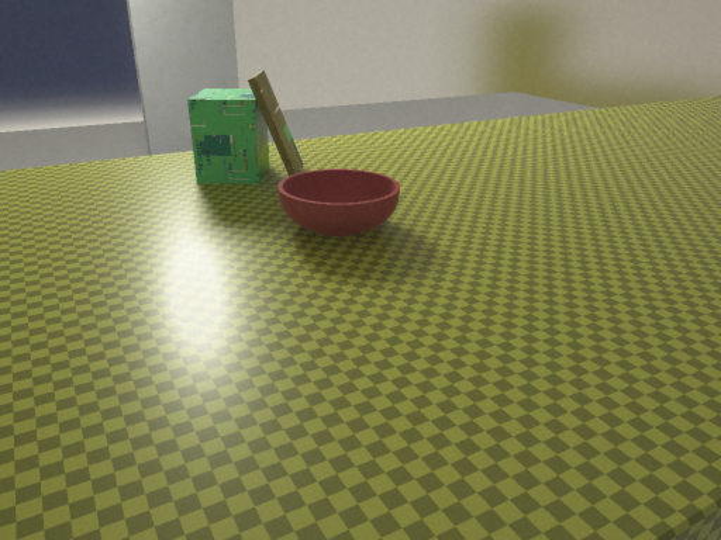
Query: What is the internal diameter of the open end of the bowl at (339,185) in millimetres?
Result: 89 mm
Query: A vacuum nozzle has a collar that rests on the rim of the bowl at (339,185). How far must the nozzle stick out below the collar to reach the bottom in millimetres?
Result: 28 mm
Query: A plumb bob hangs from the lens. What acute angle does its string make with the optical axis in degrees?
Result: 65 deg
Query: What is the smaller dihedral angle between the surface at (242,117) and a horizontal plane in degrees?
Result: 90 deg
